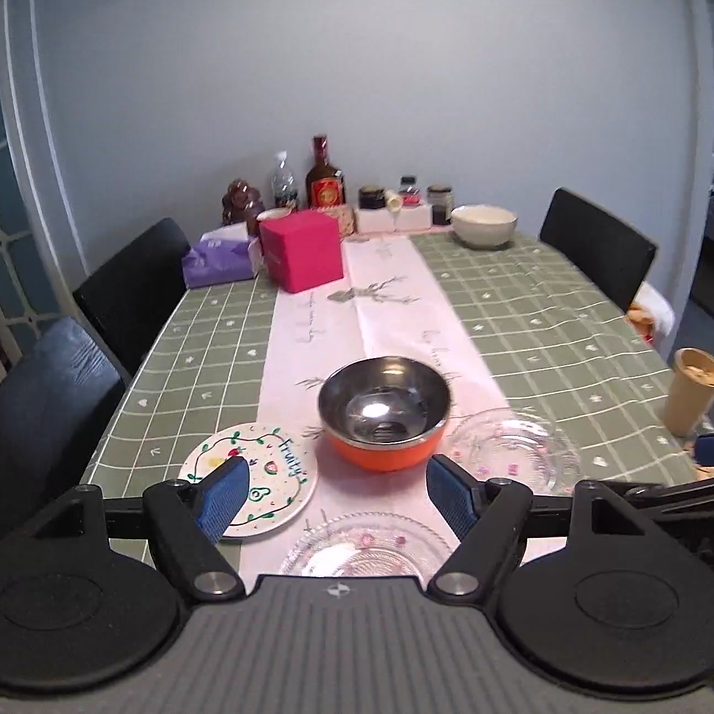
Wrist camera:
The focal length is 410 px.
Say the pale ceramic bowl at 480,227 is blown leftward. Does it drift toward the edge or the middle of the image? Answer in JSON.
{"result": "the middle"}
If one sentence says the pale ceramic bowl at 480,227 is not left of centre and another says the pale ceramic bowl at 480,227 is not right of centre, which sentence is wrong, the first or the second? Answer in JSON.
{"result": "the second"}
